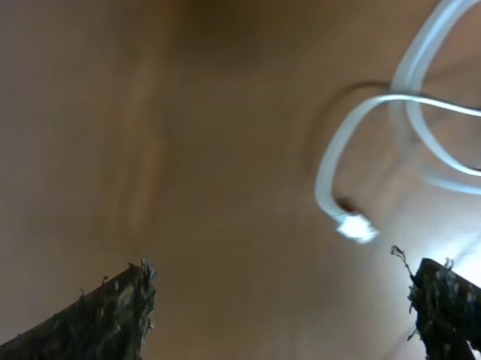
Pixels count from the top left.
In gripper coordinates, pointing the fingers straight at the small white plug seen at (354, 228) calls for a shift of 5.9 cm right and 6.1 cm down.
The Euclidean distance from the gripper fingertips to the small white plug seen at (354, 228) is 15.4 cm.
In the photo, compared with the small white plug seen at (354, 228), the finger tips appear lower.
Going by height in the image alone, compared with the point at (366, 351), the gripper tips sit higher.
